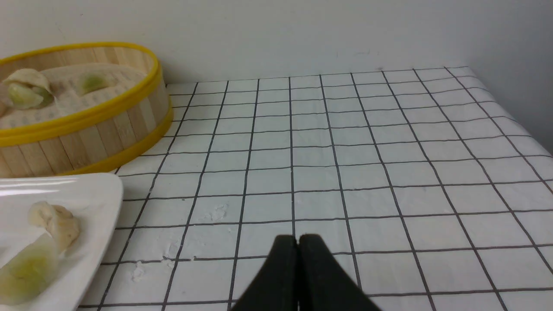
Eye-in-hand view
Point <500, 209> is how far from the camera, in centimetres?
about 34.4 centimetres

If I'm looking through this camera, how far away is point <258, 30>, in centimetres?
about 57.0 centimetres

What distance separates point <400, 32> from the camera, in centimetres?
about 57.7 centimetres

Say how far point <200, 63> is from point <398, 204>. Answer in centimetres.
about 38.9 centimetres

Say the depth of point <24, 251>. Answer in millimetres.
about 294 millimetres

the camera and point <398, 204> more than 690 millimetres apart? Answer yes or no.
no

